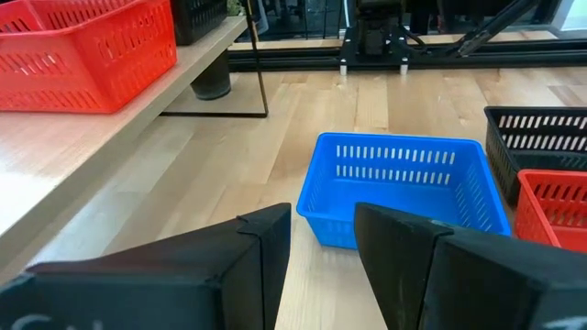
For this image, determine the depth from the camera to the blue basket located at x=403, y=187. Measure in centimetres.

32.3

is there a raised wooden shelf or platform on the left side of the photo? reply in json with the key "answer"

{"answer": "yes"}

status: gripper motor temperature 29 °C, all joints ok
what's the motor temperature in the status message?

29 °c

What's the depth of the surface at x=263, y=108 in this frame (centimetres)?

50.0

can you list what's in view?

blue, red and black plastic baskets, a wooden surface, a raised wooden shelf, black gripper fingers and some dark equipment at the back.

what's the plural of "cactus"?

cacti or cactuses

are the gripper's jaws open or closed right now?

open

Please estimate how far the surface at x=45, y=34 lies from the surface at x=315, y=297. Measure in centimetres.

26.2

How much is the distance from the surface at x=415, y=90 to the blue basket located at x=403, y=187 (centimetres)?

24.6

